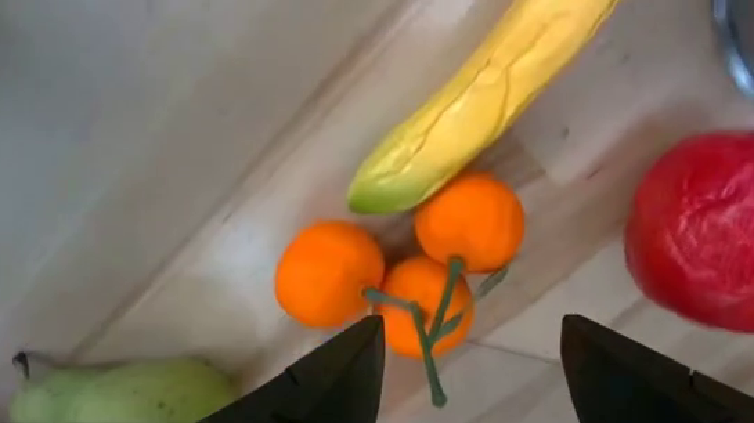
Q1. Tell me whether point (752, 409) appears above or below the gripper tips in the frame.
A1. In the frame, point (752, 409) is below the gripper tips.

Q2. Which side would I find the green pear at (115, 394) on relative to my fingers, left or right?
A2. Left, I think.

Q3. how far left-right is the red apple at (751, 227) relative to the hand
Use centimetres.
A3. Best guess: 9.2cm right.

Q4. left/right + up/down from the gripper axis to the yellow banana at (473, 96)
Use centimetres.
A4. Shift 0.1cm right and 5.4cm up.

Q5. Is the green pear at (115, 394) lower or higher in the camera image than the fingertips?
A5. In the camera image, the green pear at (115, 394) appears lower than the fingertips.

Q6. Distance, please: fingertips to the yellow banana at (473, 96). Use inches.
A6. Estimated at 2.9in.

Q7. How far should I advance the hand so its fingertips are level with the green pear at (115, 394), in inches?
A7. Around 1.8in forward.

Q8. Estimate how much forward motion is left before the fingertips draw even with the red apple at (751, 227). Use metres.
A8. About 0.042m, forward only.

